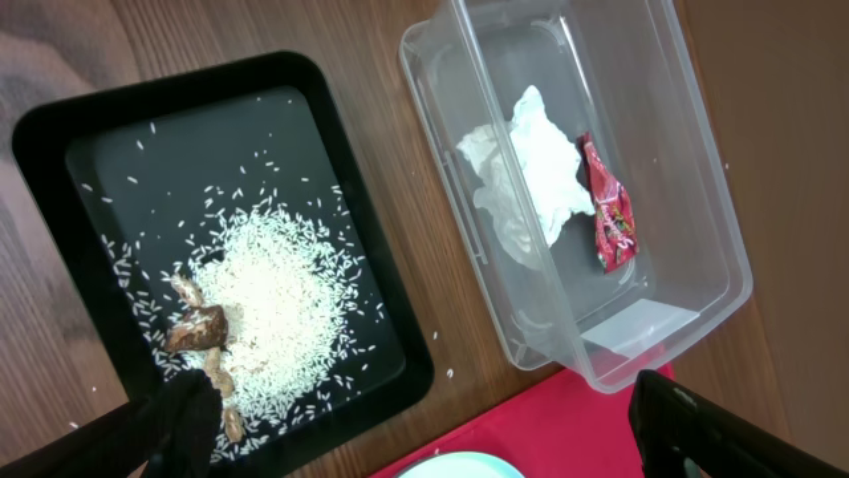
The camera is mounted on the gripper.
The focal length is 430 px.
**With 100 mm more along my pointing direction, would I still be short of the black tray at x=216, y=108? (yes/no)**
Yes

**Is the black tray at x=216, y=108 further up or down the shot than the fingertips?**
In the shot, the black tray at x=216, y=108 appears further up.

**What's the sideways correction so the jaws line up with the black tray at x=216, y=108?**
About 153 mm to the left.

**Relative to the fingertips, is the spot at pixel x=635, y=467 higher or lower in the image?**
In the image, the spot at pixel x=635, y=467 appears lower than the fingertips.

